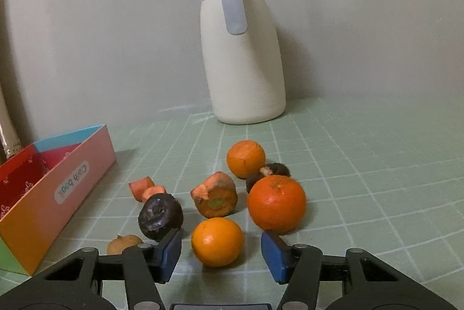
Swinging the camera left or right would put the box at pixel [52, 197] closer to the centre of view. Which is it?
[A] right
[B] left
B
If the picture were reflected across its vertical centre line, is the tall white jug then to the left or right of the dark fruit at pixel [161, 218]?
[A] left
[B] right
A
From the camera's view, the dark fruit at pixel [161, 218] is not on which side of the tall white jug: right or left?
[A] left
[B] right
B
